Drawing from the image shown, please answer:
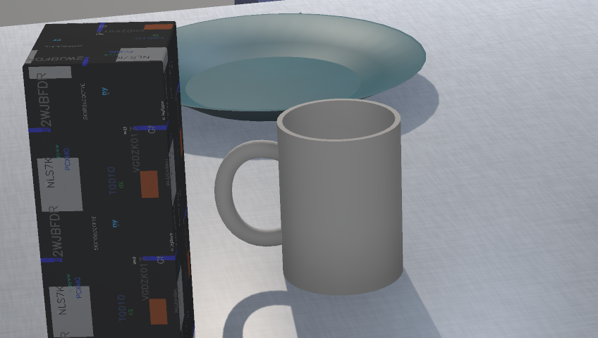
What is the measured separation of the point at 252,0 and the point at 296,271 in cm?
248.3

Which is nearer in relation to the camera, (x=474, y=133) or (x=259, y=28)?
(x=474, y=133)

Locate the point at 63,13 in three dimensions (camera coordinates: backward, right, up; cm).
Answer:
(-443.8, -55.7, 36.9)

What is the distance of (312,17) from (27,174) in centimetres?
31.8

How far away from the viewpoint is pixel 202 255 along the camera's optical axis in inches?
43.39

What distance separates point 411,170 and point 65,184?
1.165ft

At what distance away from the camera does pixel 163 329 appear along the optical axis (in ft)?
3.084

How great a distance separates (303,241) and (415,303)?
70 millimetres

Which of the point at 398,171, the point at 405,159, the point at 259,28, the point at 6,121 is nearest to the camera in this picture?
the point at 398,171

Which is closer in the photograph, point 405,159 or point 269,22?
point 405,159

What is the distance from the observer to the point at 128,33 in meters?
0.932

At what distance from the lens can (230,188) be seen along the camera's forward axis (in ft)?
3.460

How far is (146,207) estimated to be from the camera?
3.004ft

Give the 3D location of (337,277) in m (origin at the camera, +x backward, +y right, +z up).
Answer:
(-1.042, 0.021, -0.060)

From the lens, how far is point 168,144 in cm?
90.6

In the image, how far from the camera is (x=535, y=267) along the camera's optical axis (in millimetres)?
1071

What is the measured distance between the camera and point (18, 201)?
1.191 metres
